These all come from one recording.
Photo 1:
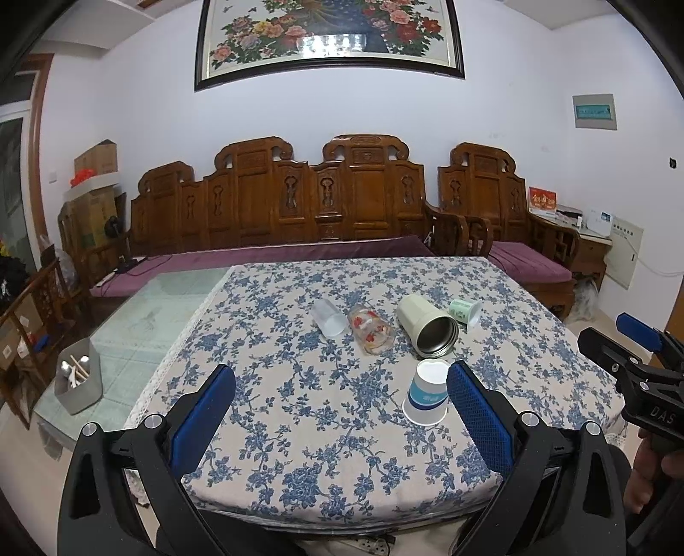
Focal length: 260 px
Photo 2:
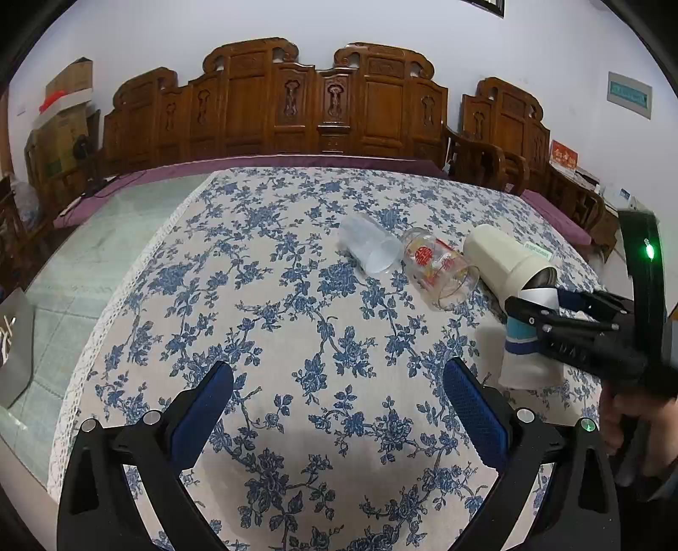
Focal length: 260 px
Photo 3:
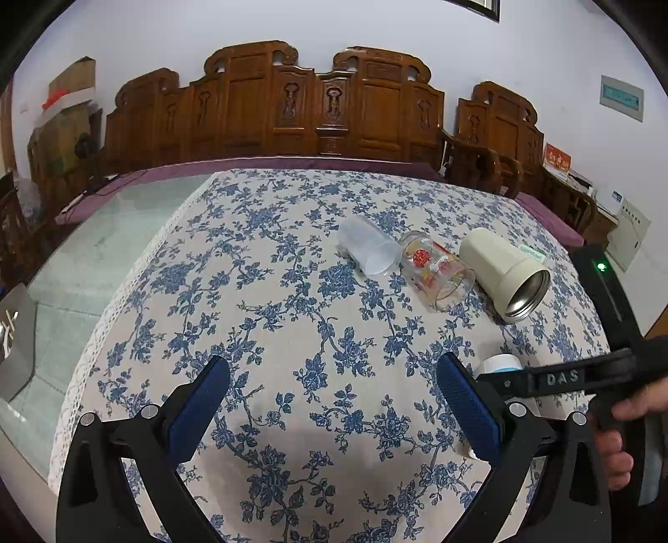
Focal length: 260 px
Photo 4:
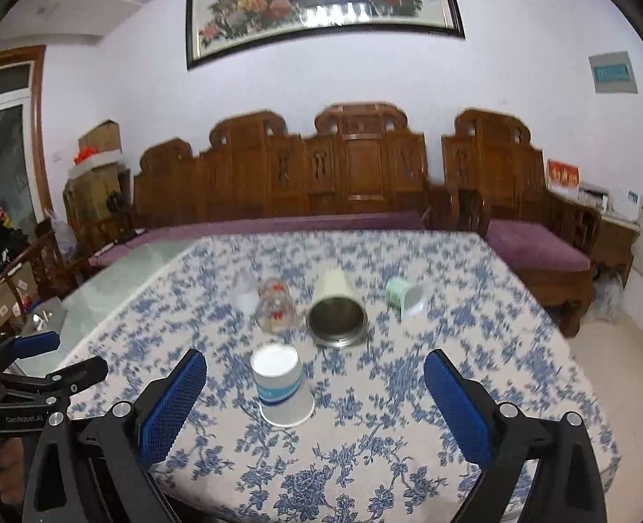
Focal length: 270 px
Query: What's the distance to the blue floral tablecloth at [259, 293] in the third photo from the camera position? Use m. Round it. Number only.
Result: 0.3
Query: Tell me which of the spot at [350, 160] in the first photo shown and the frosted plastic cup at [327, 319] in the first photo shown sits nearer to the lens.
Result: frosted plastic cup at [327, 319] in the first photo shown
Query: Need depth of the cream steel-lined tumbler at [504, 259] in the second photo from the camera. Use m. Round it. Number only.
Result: 0.3
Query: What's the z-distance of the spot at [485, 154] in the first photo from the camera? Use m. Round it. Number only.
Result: 1.4
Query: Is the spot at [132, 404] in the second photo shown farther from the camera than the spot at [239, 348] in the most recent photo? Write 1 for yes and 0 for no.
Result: 0
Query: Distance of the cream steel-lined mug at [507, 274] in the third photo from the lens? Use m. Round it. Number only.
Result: 0.3
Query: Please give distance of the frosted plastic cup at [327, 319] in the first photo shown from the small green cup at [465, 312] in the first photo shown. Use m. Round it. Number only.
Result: 0.3
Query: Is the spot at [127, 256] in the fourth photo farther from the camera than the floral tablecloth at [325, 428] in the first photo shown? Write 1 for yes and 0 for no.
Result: 1
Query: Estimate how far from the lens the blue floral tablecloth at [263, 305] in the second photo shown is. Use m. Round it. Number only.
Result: 0.3
